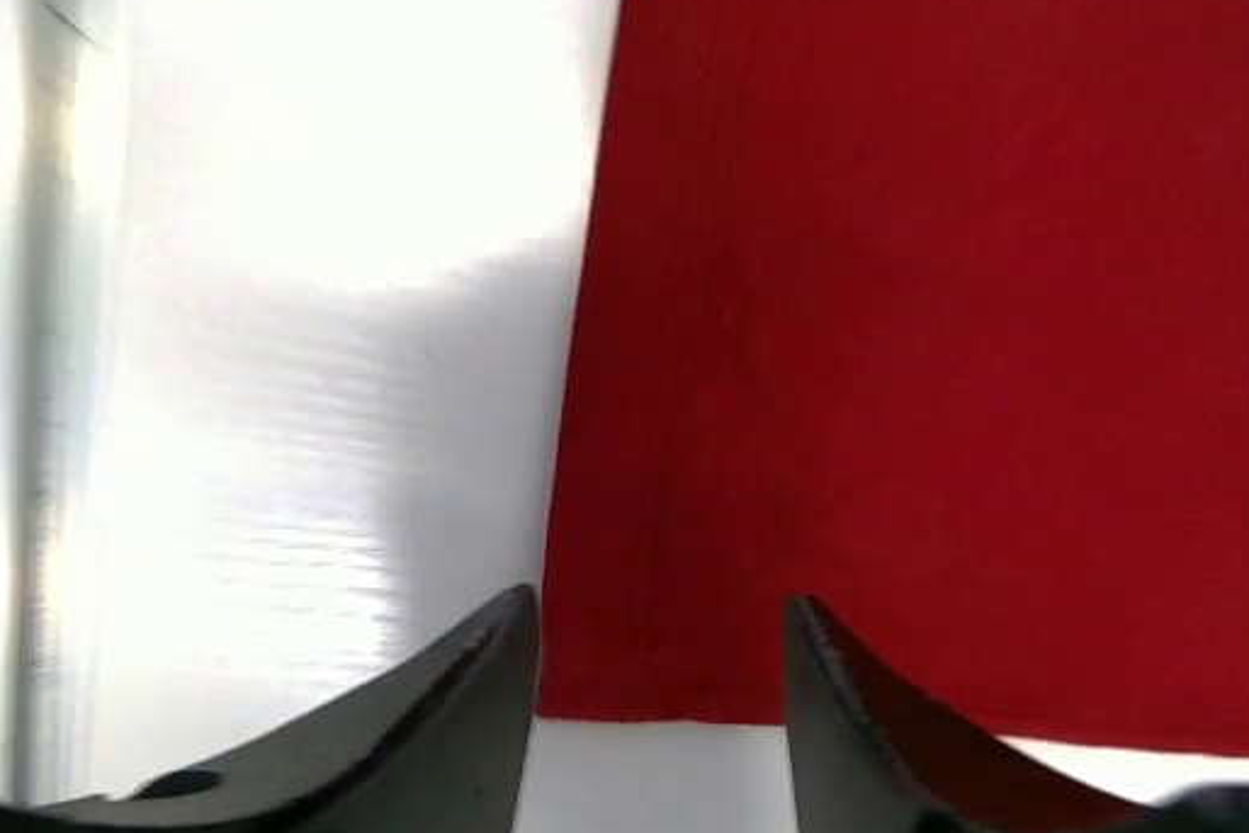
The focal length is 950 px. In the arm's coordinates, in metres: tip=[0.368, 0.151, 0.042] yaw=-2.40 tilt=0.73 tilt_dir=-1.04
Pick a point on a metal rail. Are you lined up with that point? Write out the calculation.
Metal rail: pixel (18, 346)
Spot straight below the gripper: (631, 560)
Gap right in the image ~ -0.111 m
Gap up in the image ~ 0.039 m
Image right, in the arm's axes = (cos(yaw), sin(yaw)) = (cos(-2.40), sin(-2.40)) = (-0.737, -0.675)
Image up, in the arm's axes = (-sin(yaw), cos(yaw)) = (0.675, -0.737)
Move = gap right * image right + gap up * image up = -0.111 * (-0.737, -0.675) + 0.039 * (0.675, -0.737) = (0.108, 0.046) m
Goal = tip + move = (0.368, 0.151) + (0.108, 0.046) = (0.476, 0.197) m
Length of the move = sqrt(0.108**2 + 0.046**2) = 0.117 m
Lined up (within 0.02 m)? 0.117 >= 0.02, so no
